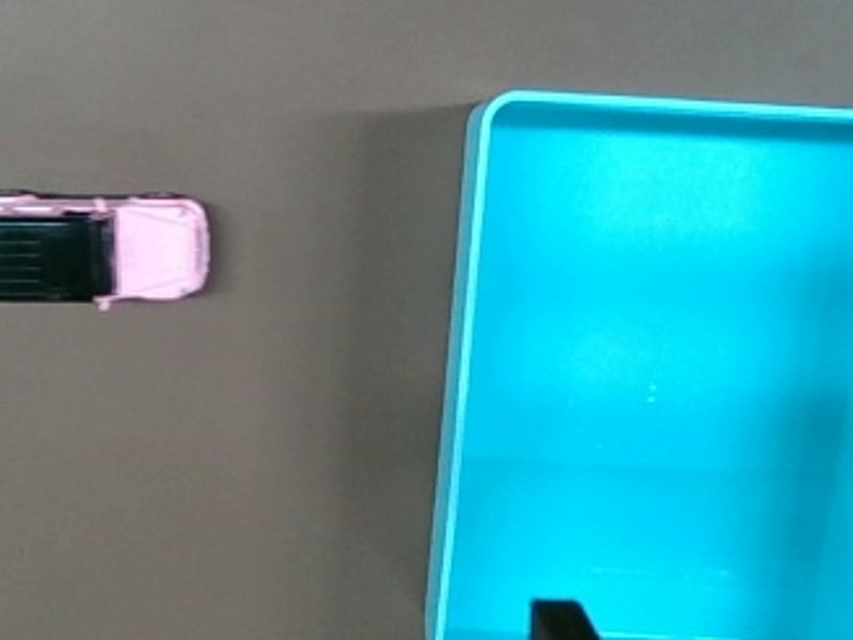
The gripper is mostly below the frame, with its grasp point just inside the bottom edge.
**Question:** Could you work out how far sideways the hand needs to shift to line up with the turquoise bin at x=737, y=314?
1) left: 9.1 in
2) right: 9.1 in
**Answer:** 2) right: 9.1 in

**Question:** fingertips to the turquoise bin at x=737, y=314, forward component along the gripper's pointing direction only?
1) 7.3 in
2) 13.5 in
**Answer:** 2) 13.5 in

